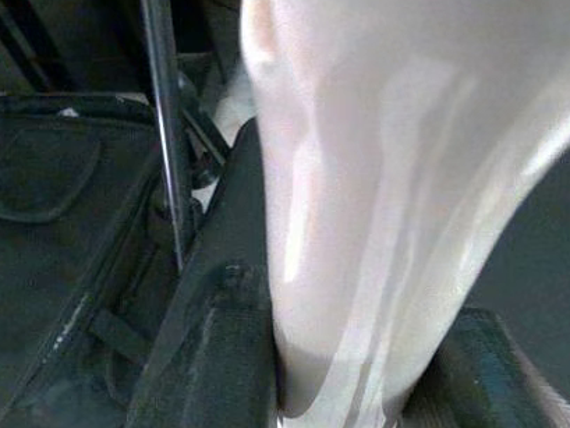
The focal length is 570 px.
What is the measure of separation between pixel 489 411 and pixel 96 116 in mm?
944

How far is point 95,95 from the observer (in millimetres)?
940

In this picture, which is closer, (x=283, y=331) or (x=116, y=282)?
(x=283, y=331)

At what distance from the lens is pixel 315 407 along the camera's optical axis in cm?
8.0

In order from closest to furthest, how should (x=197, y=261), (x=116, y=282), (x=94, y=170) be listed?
(x=197, y=261) → (x=116, y=282) → (x=94, y=170)

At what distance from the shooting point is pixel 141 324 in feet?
2.61

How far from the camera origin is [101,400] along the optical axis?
747 millimetres

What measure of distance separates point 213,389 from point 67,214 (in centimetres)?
79.9

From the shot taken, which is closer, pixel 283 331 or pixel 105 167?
pixel 283 331

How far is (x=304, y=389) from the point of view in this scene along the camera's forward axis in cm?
7.7

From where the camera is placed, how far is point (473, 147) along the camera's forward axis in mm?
59

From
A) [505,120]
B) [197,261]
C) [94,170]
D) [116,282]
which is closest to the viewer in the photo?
[505,120]

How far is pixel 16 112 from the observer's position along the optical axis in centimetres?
94.0

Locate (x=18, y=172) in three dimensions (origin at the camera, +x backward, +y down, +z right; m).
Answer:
(-0.864, -0.062, -0.405)

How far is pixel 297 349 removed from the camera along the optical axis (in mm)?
72

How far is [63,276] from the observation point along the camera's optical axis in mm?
730

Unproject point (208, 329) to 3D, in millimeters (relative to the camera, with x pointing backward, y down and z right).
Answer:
(-72, 15, -10)

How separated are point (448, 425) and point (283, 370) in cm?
2.4

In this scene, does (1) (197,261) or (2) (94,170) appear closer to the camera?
(1) (197,261)

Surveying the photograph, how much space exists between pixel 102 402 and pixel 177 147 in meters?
0.44

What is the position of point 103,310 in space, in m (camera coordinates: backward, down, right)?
(-0.720, 0.125, -0.234)
